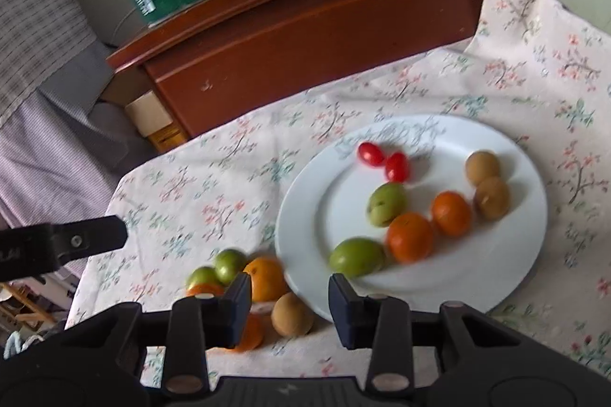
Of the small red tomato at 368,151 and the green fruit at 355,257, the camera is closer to the green fruit.
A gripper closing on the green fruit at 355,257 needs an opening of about 2.5 centimetres.
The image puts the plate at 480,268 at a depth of 19.3 centimetres.
